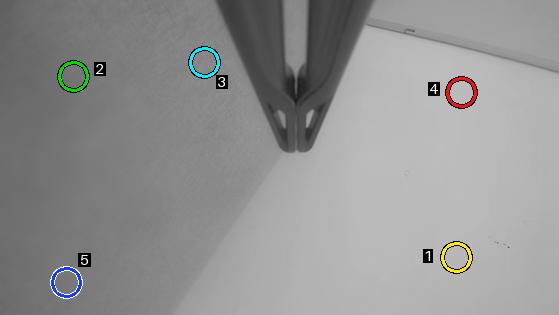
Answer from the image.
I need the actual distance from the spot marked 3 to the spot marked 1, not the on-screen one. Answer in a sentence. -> distance from the spot marked 3 to the spot marked 1 is roughly 25.2 inches
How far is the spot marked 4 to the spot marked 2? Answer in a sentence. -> Going straight from the spot marked 4 to the spot marked 2 covers 39.2 inches.
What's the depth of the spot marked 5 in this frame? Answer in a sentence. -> The scene depth at the spot marked 5 is 7.4 inches.
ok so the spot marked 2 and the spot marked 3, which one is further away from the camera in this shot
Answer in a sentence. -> In this photo, of the spot marked 2 and the spot marked 3, the more distant one is the spot marked 3.
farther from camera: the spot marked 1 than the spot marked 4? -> No
